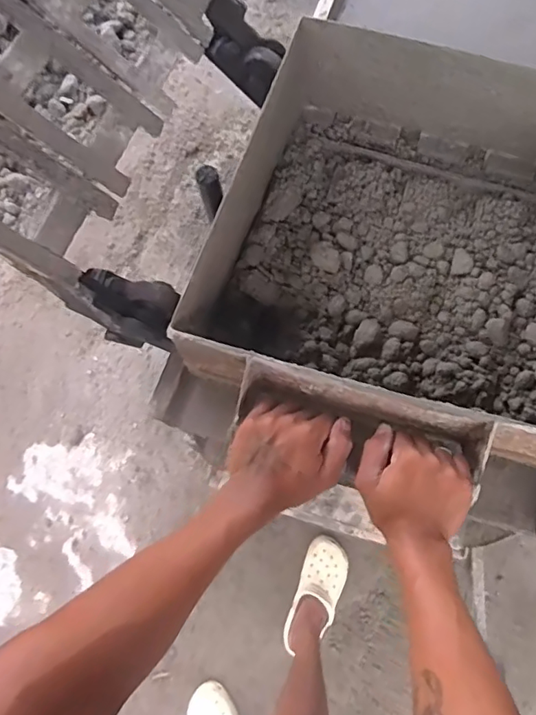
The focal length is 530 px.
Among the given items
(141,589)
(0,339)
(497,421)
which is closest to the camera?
(141,589)

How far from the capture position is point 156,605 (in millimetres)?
394

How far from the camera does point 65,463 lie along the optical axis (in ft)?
4.939

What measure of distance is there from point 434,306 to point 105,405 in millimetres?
1127

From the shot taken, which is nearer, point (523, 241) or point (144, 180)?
point (523, 241)

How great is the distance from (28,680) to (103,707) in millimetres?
65

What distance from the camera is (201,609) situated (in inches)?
53.81

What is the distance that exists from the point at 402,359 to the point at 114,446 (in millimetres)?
1087

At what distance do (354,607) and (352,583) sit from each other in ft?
0.189

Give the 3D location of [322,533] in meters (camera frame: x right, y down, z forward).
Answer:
(0.145, 0.453, 1.352)

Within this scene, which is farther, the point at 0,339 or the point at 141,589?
the point at 0,339

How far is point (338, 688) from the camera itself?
129.8 centimetres

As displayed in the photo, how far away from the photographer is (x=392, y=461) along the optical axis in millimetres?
511

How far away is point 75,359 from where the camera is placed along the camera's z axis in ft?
5.283

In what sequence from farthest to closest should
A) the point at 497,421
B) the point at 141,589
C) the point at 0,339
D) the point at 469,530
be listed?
the point at 0,339, the point at 469,530, the point at 497,421, the point at 141,589

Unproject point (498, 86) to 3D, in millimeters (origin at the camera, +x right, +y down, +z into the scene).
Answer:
(331, -387, 727)

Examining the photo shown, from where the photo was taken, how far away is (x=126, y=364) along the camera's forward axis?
5.222 feet

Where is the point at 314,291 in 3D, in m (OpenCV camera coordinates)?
(0.064, -0.087, 0.697)

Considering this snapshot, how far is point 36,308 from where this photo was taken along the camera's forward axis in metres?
1.709

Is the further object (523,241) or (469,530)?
(469,530)

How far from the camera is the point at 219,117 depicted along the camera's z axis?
6.559ft

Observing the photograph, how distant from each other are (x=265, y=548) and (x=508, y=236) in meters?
1.003

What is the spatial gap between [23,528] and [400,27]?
1.465 meters
